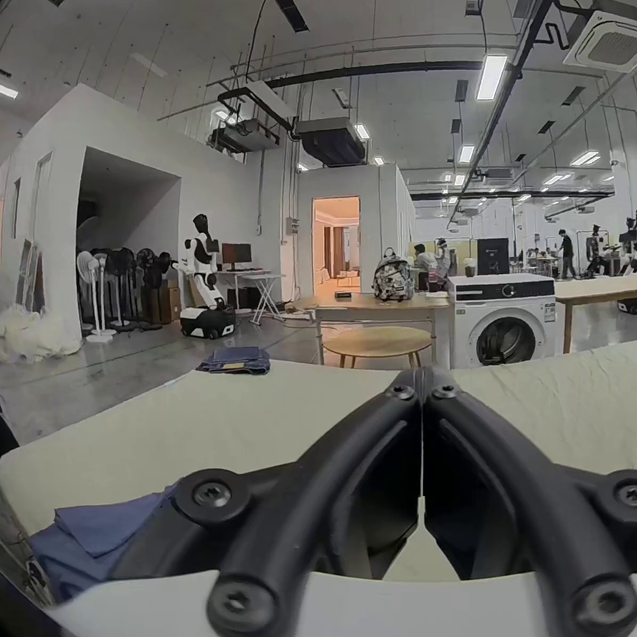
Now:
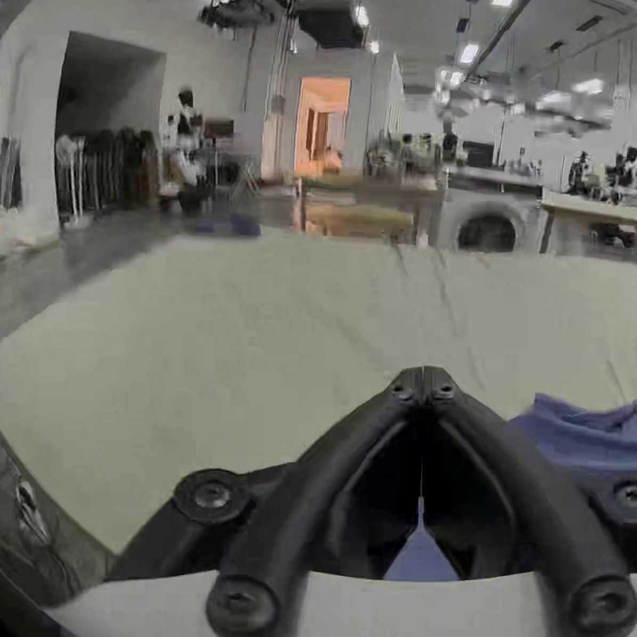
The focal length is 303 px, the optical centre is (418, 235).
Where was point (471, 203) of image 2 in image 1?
[484, 312]
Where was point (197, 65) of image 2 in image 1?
[211, 189]
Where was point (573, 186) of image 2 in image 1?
[593, 261]
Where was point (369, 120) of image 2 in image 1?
[382, 233]
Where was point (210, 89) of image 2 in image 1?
[225, 214]
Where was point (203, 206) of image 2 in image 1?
[224, 330]
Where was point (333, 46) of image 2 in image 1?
[338, 165]
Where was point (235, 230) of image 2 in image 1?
[245, 365]
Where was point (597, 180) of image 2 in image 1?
[614, 250]
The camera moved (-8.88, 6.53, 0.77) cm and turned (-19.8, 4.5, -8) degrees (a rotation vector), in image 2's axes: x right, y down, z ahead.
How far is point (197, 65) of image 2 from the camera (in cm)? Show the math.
Same point in image 1: (211, 189)
Lens distortion: too large to triangulate
Depth ≈ 383.4 cm
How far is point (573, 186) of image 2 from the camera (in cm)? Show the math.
Same point in image 1: (593, 261)
Lens distortion: too large to triangulate
Depth ≈ 647.0 cm
